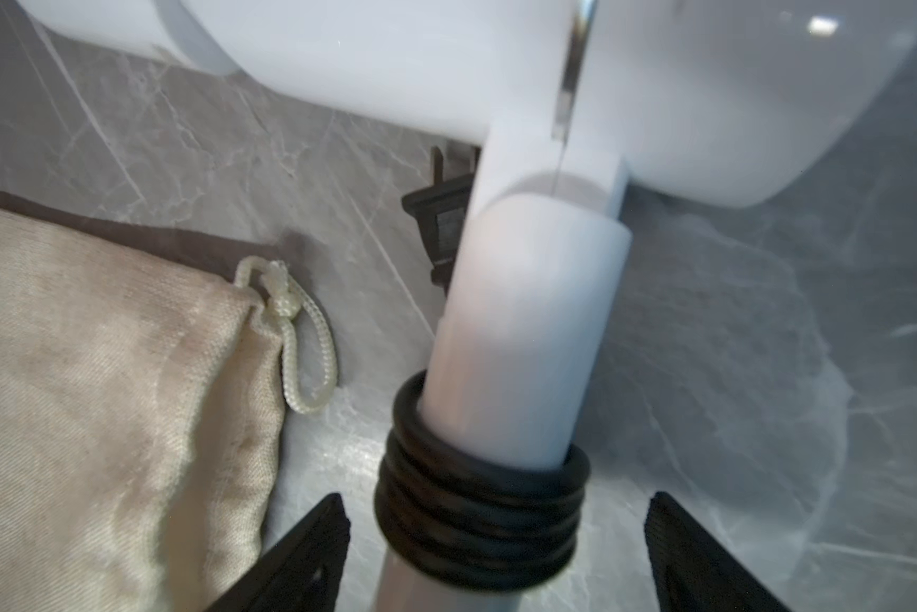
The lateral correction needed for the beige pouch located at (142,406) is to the left.
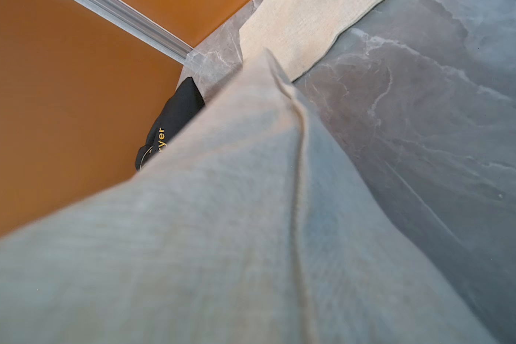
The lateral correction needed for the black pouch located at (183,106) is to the left.
